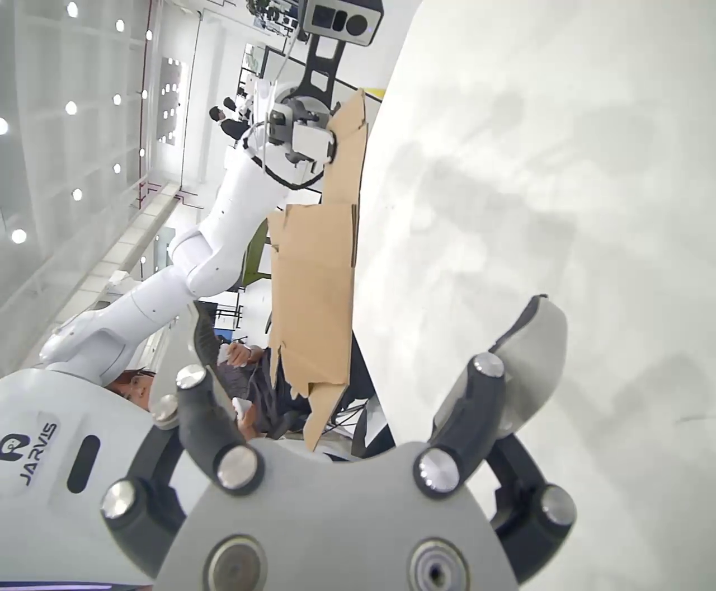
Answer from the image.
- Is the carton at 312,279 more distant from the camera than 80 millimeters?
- Yep.
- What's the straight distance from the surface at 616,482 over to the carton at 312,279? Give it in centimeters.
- 25.4 centimeters.
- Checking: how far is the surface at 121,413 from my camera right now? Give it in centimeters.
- 36.9 centimeters.
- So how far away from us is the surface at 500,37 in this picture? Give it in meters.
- 0.295 meters.
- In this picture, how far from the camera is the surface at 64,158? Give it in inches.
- 165.1 inches.
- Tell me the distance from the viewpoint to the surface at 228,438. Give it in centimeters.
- 6.3 centimeters.
